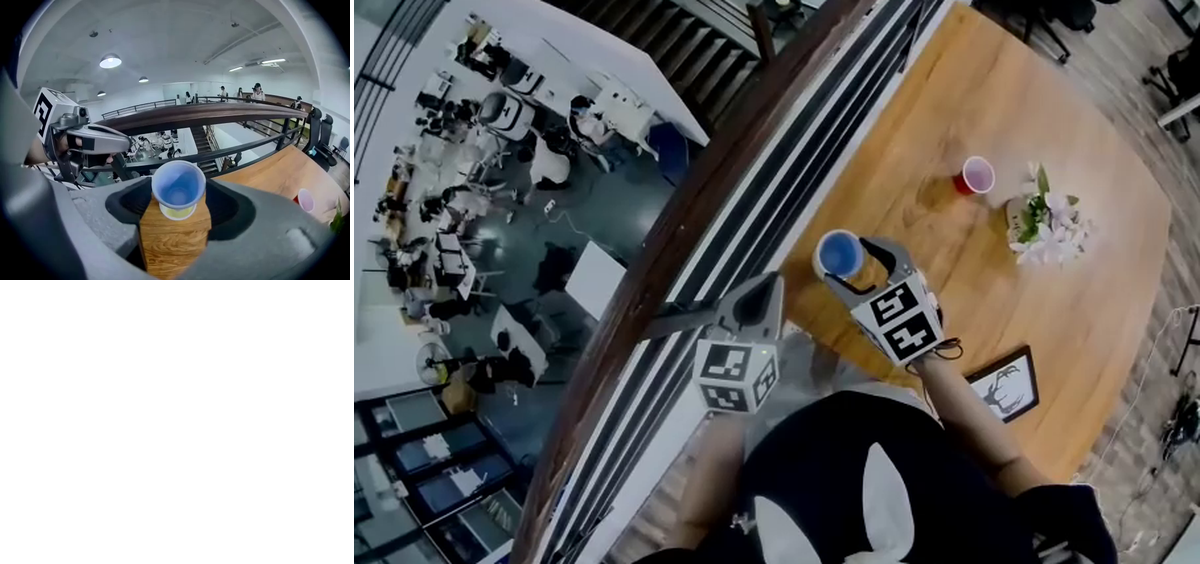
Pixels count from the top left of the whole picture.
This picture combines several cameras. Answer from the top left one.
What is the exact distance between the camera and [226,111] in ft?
0.887

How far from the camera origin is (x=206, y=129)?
5.114 m

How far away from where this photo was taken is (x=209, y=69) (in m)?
4.495

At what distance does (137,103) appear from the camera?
4.856m

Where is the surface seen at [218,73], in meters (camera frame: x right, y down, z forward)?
(2.919, -4.590, 4.622)

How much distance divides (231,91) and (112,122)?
7538 mm

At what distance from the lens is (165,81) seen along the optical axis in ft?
15.182

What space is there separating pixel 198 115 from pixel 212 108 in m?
0.054

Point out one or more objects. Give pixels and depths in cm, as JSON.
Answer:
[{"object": "rail", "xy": [208, 114], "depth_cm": 26.7}]

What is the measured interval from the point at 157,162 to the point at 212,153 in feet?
0.885

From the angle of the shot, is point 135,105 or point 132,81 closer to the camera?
point 132,81

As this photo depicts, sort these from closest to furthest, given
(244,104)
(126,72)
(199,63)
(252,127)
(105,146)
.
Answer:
(105,146), (244,104), (252,127), (126,72), (199,63)

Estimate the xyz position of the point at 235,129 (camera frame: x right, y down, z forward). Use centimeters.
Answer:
(218.0, -31.7, 272.7)

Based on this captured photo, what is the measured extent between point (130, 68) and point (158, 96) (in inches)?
95.77

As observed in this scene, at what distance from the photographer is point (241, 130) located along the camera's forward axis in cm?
247.4

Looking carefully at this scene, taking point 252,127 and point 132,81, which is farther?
point 132,81

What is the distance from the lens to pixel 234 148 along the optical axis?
1.317 ft

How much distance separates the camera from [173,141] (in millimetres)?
5457
